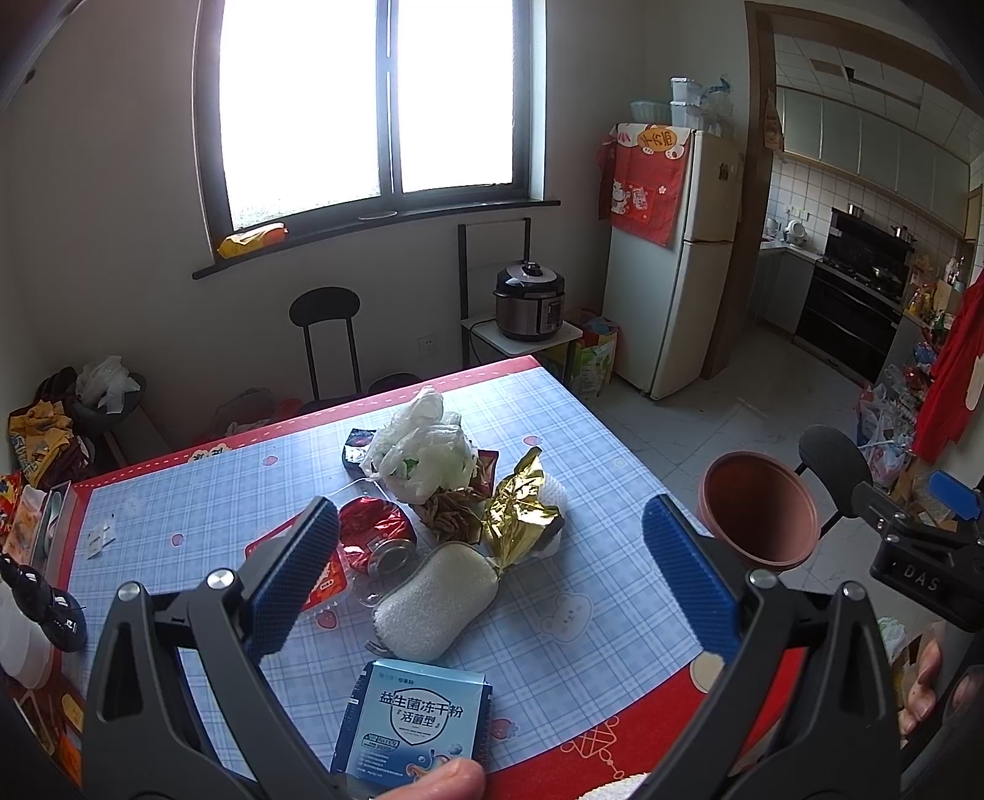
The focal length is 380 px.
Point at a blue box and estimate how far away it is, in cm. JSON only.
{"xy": [415, 717], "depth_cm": 25.3}
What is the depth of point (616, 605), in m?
0.380
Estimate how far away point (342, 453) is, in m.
0.567
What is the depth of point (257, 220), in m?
1.097
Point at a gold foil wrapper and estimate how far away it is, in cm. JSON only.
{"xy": [514, 520], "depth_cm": 40.2}
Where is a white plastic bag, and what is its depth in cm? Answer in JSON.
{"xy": [422, 454], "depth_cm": 41.1}
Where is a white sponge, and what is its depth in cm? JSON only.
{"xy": [418, 620], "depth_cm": 34.4}
